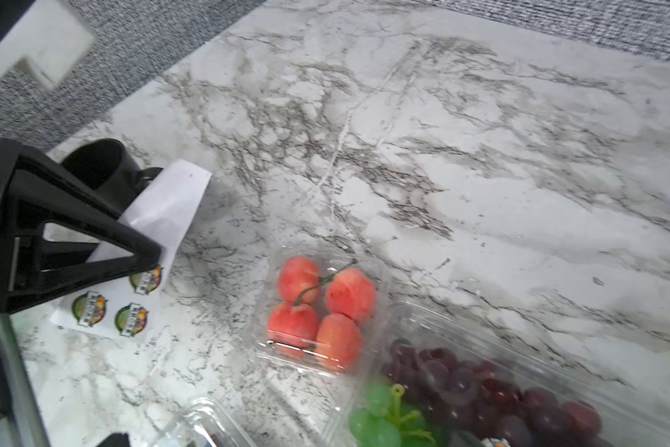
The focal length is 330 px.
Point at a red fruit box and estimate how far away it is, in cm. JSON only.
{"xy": [321, 305], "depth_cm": 28.7}
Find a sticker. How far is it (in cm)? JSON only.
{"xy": [133, 315], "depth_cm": 20.1}
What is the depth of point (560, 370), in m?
0.249
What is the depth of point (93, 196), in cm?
18.5
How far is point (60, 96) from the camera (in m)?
0.598
